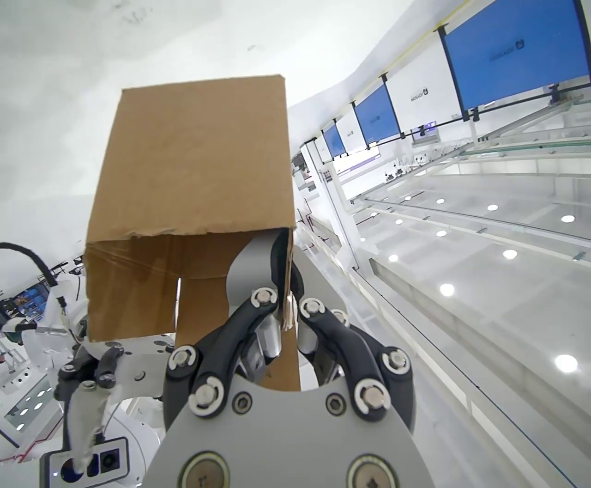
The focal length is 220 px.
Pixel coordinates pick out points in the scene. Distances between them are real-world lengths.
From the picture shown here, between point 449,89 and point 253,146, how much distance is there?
3.596m

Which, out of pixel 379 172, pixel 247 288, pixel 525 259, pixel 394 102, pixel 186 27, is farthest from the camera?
pixel 379 172

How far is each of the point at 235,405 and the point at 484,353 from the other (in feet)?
19.464

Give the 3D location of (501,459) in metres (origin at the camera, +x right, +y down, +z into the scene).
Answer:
(3.493, 3.412, 3.053)

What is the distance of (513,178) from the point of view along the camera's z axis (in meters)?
4.430

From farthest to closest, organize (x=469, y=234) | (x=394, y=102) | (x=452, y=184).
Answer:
(x=452, y=184), (x=469, y=234), (x=394, y=102)

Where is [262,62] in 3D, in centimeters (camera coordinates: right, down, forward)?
(-3.2, -23.0, 26.1)

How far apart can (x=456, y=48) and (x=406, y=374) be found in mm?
3508

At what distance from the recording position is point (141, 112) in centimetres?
12.0

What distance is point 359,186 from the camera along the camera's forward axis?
23.664 feet

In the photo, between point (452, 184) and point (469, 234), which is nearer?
point (469, 234)

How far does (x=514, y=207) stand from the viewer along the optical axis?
163.36 inches

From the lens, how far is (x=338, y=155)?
5.619m

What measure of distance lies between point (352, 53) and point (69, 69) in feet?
1.296

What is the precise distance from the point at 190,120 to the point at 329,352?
0.133 meters

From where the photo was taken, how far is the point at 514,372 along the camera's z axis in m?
3.567

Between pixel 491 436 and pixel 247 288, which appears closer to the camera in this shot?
pixel 247 288

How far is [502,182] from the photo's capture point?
4.601 meters

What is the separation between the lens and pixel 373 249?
708.5 centimetres

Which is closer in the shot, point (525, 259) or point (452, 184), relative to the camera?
point (525, 259)

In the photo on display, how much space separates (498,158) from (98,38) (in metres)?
6.689

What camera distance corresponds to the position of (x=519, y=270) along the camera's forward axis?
3.845 meters

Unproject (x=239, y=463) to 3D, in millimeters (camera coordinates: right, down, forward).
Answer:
(-11, 50, 49)
